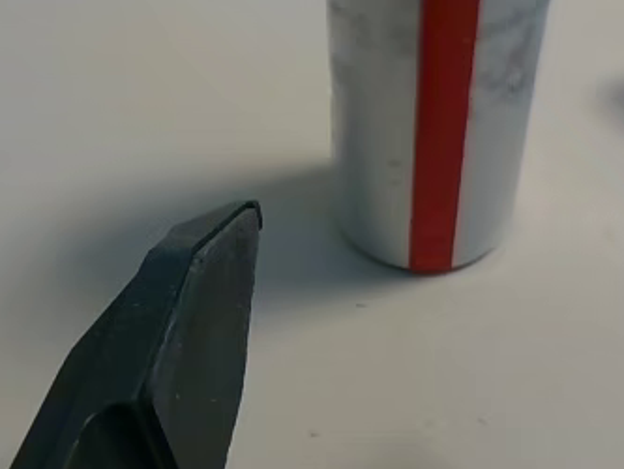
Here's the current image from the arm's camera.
### Camera distance of the capped bottle at 445,19?
~138 millimetres

### If I'm looking through this camera, how far away is the surface at 484,164?
~172 millimetres

### Say the depth of the surface at 475,8.
~136 millimetres

### Tell me the distance from the viewpoint to the surface at 81,355.
~89 millimetres

### I wonder if the surface at 55,151 is further away from the camera than the surface at 578,8. (Y/N)
N

### Based on this photo, what's the distance between the capped bottle at 445,19 and the surface at 484,164?
~45 millimetres

### Which is at a greater distance from the camera, the surface at 356,36 or the surface at 613,119?
the surface at 613,119

